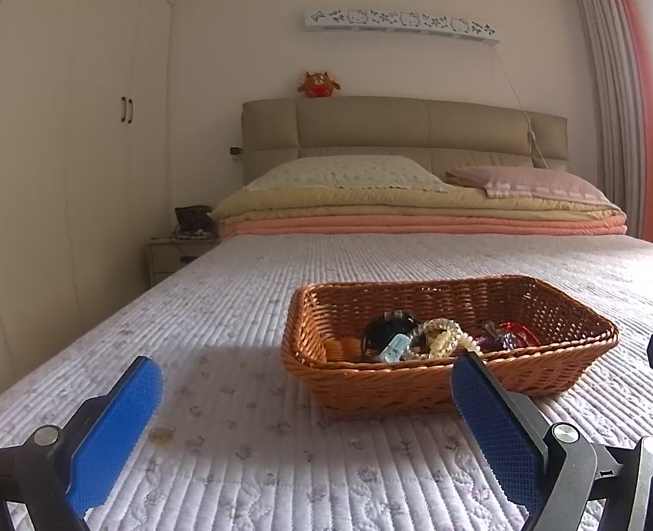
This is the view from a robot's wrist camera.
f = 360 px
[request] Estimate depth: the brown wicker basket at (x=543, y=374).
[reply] 0.238 m
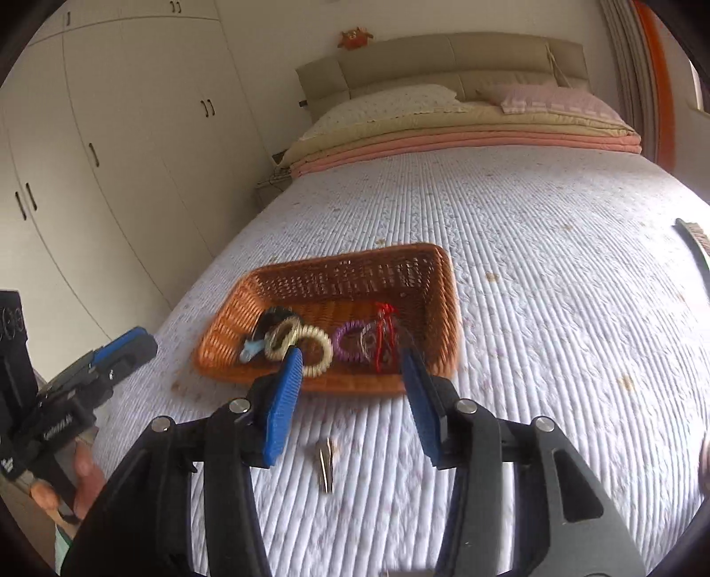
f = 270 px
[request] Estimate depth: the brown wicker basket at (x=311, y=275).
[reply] 0.366 m
